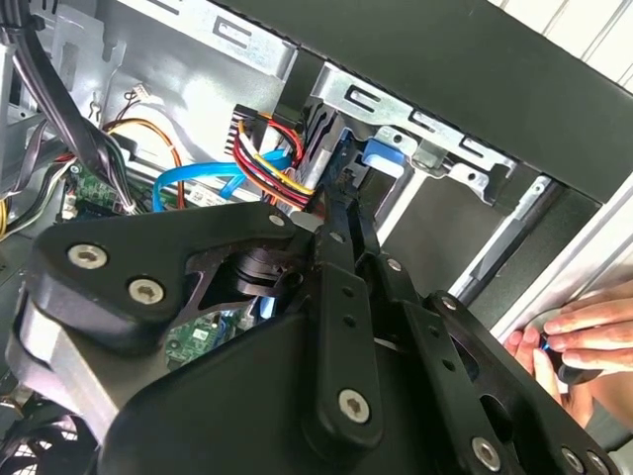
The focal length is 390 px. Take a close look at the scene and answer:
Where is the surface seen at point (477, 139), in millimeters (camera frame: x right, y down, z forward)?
(59, -35, 141)

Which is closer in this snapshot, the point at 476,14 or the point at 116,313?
the point at 116,313

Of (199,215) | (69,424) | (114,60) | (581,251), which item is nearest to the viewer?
(199,215)

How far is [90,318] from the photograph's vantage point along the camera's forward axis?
64mm

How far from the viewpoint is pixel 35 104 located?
0.21 meters

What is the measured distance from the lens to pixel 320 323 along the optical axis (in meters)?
0.08

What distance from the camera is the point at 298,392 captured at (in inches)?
2.72

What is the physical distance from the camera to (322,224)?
0.408 feet

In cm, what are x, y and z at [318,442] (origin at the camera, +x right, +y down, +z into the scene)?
(0.1, 3.2, 6.0)

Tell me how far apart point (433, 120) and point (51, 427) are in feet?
1.31

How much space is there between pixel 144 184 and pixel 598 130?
28.7cm

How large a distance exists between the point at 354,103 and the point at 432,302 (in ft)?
0.23

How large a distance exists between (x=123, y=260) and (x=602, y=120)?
15.7 centimetres

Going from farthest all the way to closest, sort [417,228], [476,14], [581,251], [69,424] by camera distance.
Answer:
[581,251] → [69,424] → [417,228] → [476,14]

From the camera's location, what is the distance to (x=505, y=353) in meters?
0.10

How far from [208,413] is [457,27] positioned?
126 millimetres

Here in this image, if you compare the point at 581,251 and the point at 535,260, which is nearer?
the point at 535,260

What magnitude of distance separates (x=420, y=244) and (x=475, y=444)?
19.9cm

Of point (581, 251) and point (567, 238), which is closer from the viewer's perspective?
point (567, 238)

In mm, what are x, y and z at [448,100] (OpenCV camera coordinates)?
(45, -45, 131)

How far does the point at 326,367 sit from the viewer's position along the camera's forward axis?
2.64 inches

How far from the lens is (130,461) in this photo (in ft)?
0.16

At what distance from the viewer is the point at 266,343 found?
0.248ft
